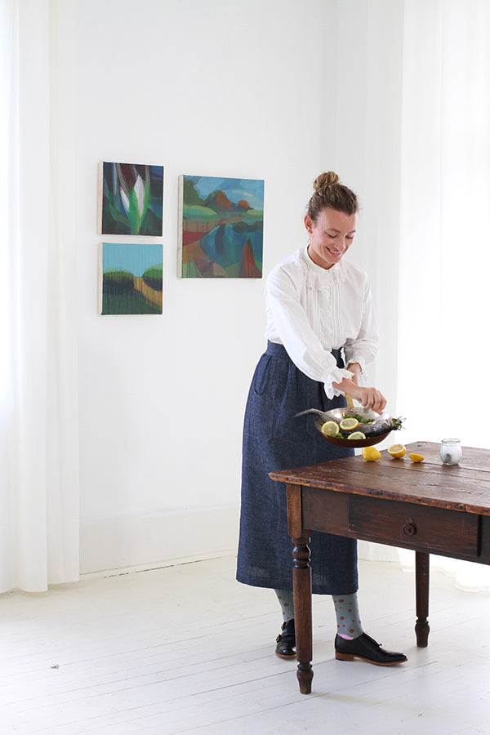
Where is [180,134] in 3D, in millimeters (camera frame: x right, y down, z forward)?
(-308, -1107, 4031)

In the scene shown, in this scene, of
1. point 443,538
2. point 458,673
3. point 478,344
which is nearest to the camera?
point 443,538

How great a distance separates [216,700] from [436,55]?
288 cm

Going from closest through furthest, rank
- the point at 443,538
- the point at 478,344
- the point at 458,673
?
1. the point at 443,538
2. the point at 458,673
3. the point at 478,344

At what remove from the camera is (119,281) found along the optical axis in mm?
3891

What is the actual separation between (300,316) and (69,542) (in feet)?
5.49

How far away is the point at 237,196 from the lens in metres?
4.18

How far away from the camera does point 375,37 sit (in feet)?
13.2

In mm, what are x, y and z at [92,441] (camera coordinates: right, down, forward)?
(-699, 339, 3896)

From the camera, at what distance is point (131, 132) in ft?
12.8

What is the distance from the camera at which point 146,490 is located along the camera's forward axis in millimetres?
4055

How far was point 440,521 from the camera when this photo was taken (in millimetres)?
2189

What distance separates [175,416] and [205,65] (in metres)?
1.69

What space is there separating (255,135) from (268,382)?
1836 millimetres

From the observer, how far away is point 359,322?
9.56 ft

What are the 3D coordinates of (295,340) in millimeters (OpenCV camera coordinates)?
(156, -85, 2639)

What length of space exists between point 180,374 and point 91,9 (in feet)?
5.57

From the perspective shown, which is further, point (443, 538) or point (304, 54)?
point (304, 54)

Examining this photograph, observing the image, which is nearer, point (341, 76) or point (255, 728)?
point (255, 728)

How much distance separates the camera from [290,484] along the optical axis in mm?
2521

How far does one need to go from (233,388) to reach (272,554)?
1.48 metres

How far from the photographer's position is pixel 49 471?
3664 mm
